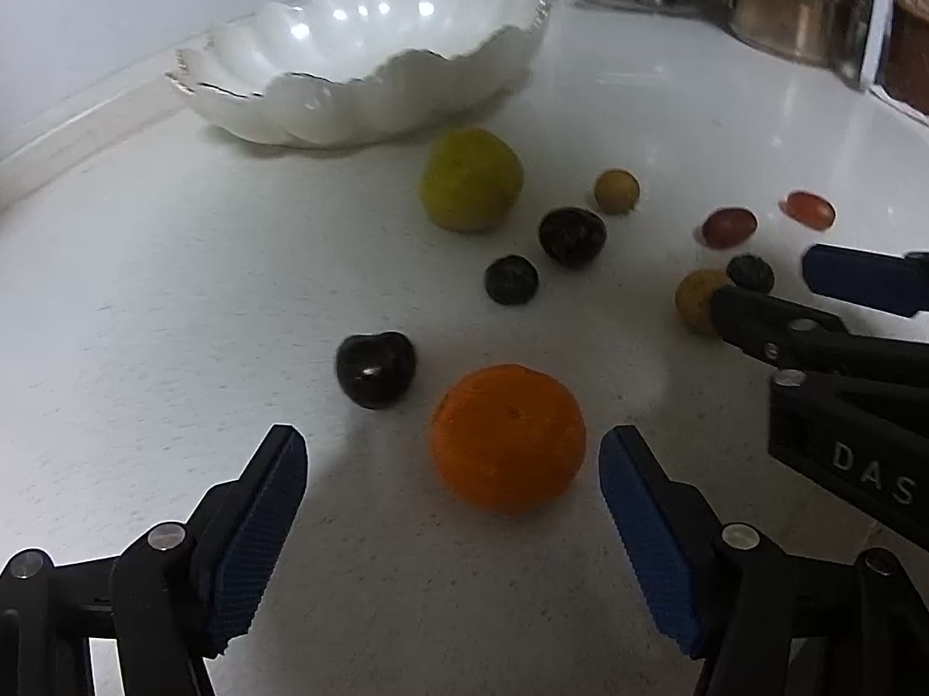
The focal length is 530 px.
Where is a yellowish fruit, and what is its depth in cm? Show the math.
Location: (474, 177)
Opposite edges: (448, 228), (494, 135)
Size in the image = √((494 − 448)² + (228 − 135)²) = 104 px
Real size ≈ 4.8 cm
Distance = focal length × real size / size in the image = 530 × 4.8 / 104 = 24.5 cm
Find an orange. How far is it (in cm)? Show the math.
Location: (508, 431)
Opposite edges: (435, 413), (581, 464)
Size in the image = √((581 − 435)² + (464 − 413)²) = 155 px
Real size ≈ 4.3 cm
Distance = focal length × real size / size in the image = 530 × 4.3 / 155 = 14.7 cm
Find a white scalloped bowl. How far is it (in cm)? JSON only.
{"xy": [398, 77], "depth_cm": 25.7}
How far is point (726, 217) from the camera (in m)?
0.219
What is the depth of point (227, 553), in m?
0.068
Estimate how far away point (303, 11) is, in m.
0.426
